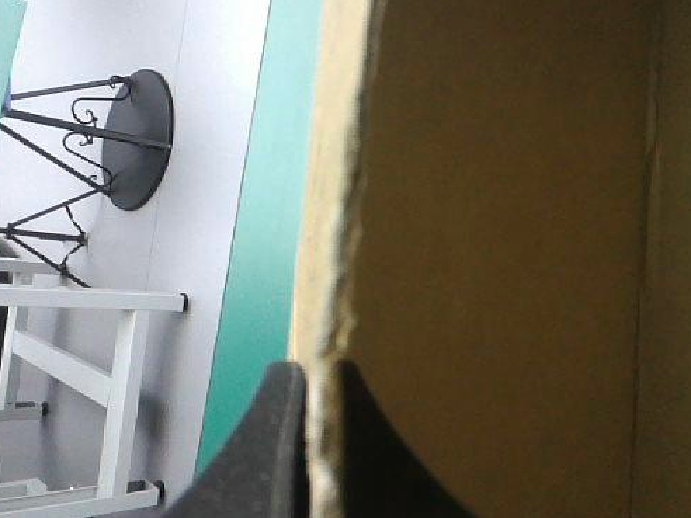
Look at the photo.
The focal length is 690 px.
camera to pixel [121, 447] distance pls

About 2156 millimetres from the camera.

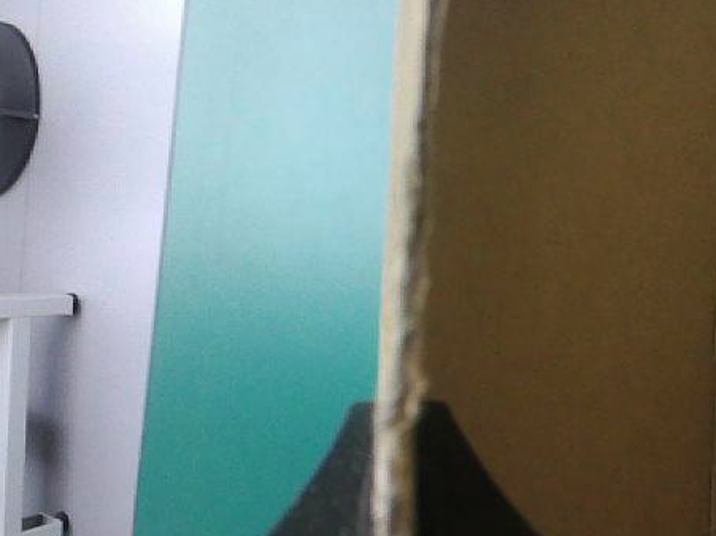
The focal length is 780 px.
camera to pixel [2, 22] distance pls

About 2218 millimetres from the camera.

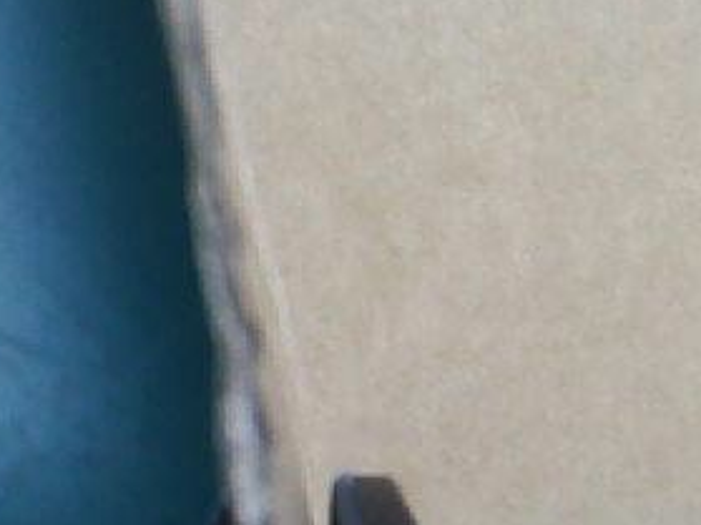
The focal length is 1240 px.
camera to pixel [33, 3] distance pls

About 259 millimetres from the camera.

